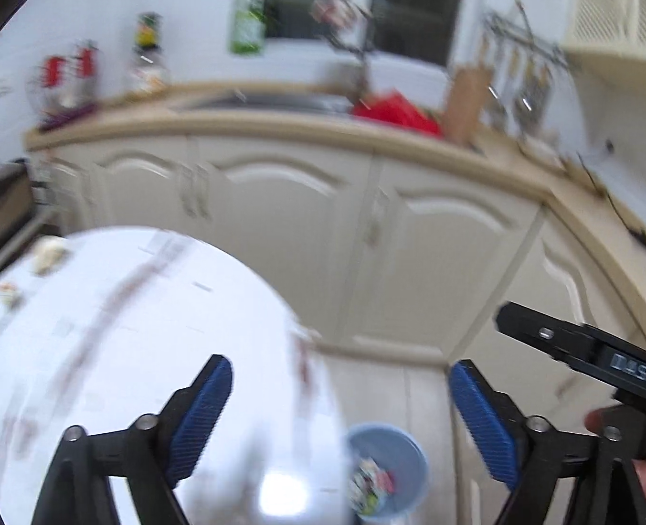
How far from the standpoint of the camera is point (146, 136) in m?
0.612

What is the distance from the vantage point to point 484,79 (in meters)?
0.597

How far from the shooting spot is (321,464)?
16.8 cm

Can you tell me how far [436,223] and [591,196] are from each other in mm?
703

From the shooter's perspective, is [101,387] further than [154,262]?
No

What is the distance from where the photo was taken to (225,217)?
728 millimetres

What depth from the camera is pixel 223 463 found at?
0.159m

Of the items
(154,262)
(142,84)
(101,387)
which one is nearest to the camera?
(101,387)

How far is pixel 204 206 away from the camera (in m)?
0.715

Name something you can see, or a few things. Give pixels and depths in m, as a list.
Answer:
- round white table [100,352]: 0.209 m
- light blue bin [387,467]: 0.685 m
- beige counter [244,123]: 0.574 m

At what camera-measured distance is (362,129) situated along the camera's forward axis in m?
0.562

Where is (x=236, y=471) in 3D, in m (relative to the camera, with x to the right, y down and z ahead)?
(-0.058, 0.132, 0.157)

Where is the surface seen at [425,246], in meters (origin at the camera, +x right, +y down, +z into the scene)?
(0.245, -0.041, 0.705)

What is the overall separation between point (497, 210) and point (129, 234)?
0.719 m

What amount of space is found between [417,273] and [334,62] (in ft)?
2.732

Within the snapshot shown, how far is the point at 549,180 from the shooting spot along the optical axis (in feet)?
2.112

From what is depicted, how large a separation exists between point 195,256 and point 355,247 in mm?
462

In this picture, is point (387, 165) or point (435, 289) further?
point (435, 289)
